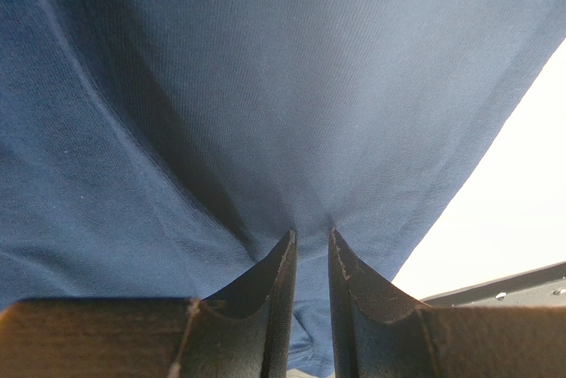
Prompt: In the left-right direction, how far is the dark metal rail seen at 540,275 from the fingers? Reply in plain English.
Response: Should be 0.144 m to the right.

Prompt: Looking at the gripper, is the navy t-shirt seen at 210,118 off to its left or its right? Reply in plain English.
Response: Hmm, left.

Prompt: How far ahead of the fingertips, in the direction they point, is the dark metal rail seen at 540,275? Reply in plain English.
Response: 0.016 m ahead.

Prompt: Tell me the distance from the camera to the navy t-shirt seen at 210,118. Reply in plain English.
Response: The camera is 0.103 m from the navy t-shirt seen at 210,118.

